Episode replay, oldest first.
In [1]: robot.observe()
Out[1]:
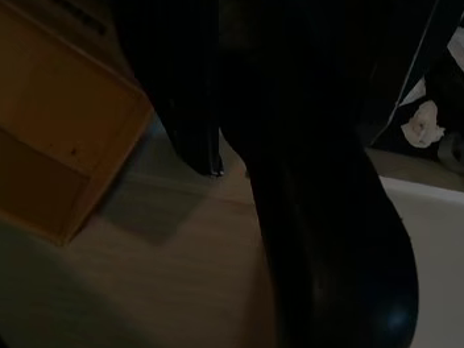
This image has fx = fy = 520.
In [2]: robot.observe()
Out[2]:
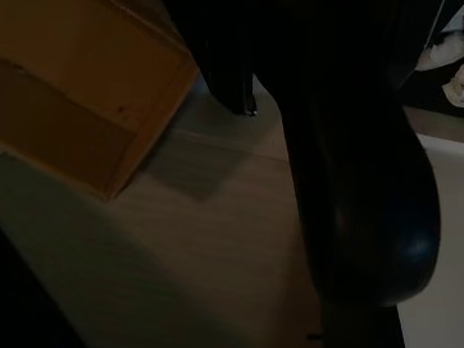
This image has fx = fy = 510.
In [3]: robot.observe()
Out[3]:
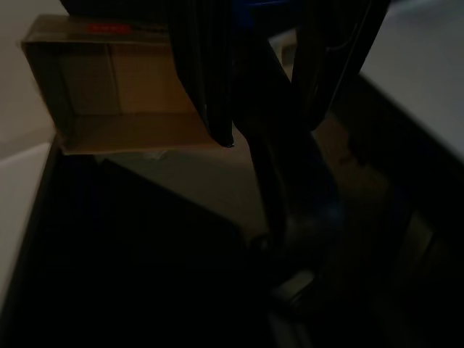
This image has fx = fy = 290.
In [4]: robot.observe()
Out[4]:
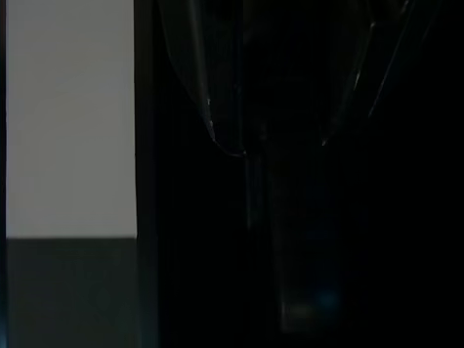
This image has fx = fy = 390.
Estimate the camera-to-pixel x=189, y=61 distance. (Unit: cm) 7 cm
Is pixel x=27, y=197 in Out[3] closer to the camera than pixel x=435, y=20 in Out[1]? nope
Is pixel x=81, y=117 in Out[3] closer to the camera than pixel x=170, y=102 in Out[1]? nope
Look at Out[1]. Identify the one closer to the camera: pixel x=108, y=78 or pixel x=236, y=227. pixel x=108, y=78
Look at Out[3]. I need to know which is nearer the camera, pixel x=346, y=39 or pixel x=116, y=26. pixel x=346, y=39
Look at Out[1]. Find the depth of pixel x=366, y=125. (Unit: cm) 9 cm
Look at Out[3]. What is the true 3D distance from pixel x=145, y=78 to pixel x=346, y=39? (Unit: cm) 77 cm
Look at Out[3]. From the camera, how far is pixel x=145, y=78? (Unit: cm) 76 cm
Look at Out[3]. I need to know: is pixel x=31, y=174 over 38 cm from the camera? yep
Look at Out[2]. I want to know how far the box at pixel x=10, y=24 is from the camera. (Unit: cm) 72 cm
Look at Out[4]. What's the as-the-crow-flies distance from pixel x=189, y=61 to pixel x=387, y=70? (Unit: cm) 3 cm
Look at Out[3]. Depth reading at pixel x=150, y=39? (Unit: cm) 58 cm
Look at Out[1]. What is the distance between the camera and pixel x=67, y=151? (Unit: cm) 78 cm
